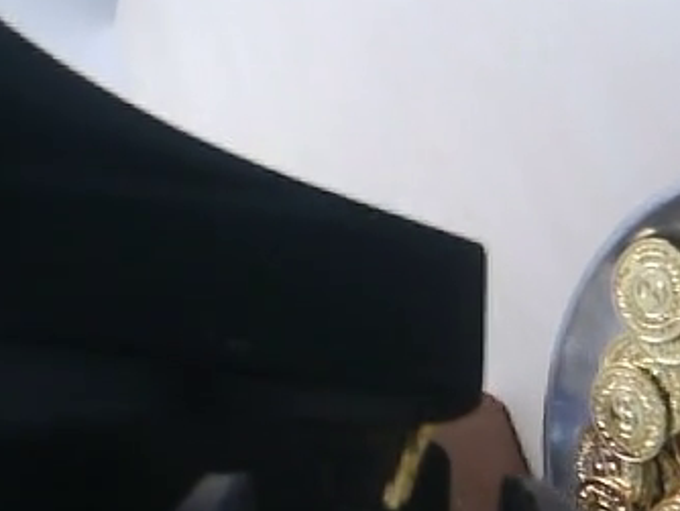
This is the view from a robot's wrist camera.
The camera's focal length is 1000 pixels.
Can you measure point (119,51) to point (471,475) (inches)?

32.6

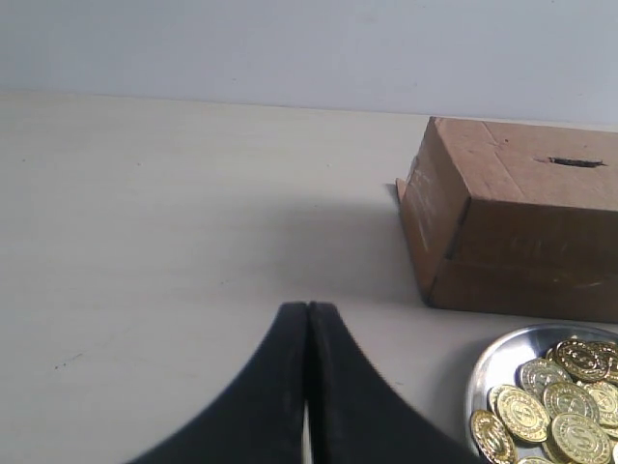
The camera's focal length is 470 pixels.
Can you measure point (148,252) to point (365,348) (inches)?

7.6

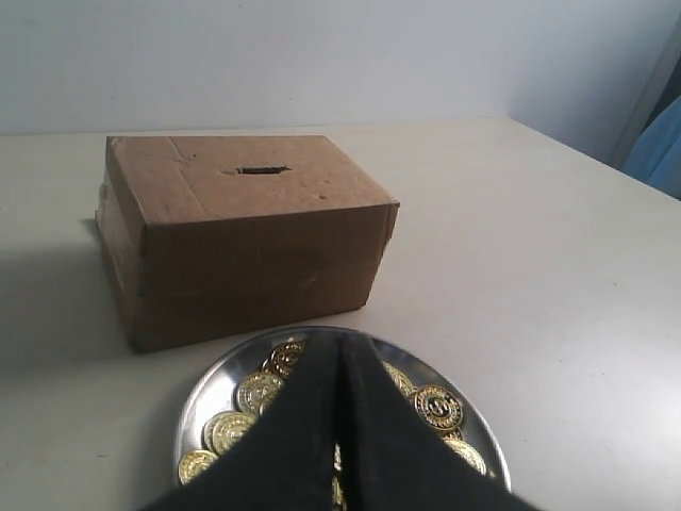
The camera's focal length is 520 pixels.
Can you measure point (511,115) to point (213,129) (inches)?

27.4

